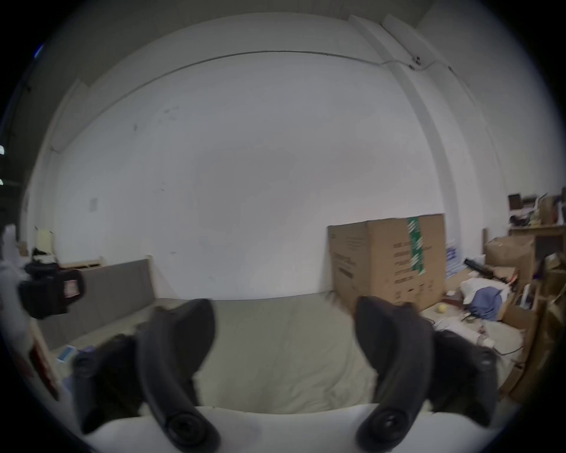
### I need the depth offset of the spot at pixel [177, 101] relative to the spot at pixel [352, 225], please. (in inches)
18.4

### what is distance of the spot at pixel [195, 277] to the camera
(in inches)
46.7

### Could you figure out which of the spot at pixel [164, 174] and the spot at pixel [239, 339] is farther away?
spot at pixel [164, 174]

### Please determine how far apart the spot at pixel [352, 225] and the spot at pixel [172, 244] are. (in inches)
52.2

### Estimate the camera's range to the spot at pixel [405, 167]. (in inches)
51.0

